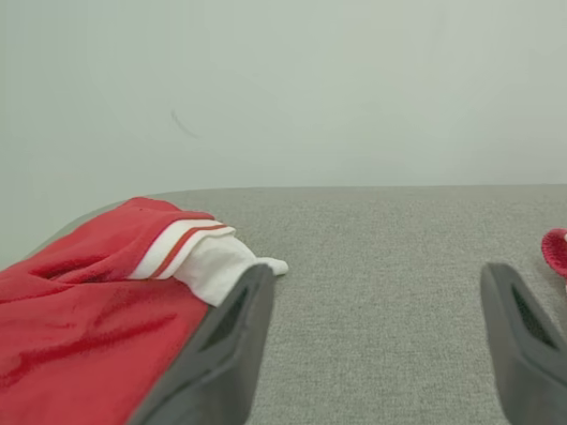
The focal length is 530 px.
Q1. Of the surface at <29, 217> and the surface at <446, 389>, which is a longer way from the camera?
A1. The surface at <29, 217>

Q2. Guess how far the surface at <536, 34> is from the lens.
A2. 0.542 m

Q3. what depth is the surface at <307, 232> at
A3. 0.387 m

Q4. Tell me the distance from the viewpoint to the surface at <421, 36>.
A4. 0.564 m

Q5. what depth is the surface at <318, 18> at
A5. 0.575 m

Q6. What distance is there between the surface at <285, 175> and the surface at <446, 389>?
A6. 0.448 m

